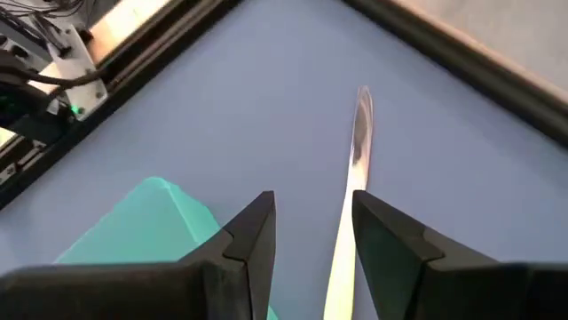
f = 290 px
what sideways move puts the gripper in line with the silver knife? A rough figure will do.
right: 4 centimetres
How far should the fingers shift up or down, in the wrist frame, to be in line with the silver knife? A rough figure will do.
down: 10 centimetres
